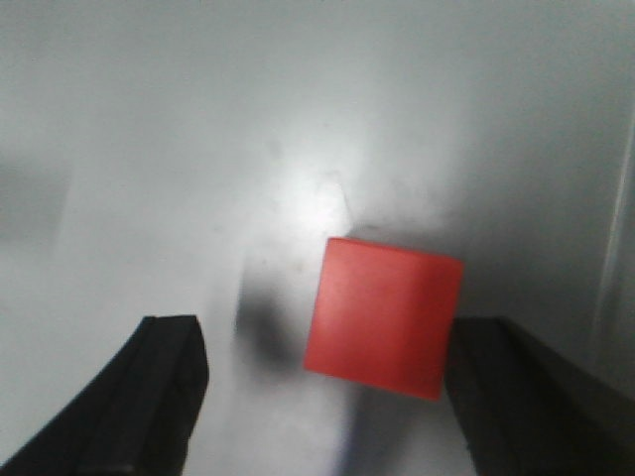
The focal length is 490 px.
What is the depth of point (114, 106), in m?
0.201
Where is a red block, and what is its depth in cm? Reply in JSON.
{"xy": [387, 297], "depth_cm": 12.5}
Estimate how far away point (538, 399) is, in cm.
8.7
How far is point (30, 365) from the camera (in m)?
0.209
